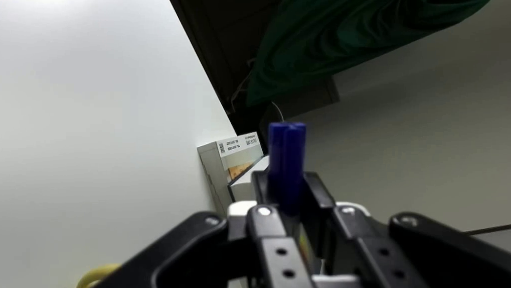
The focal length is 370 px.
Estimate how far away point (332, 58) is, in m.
2.19
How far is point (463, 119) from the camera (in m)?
2.27
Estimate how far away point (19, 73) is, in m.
0.31
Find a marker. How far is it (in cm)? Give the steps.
Location: (288, 159)
Endpoints: (268, 168), (303, 168)
Apparent size = 303 - 268 = 35 px
Real size ~ 1.4 cm
Distance from the camera = focal length * real size / apparent size = 370 * 1.4 / 35 = 14.8 cm
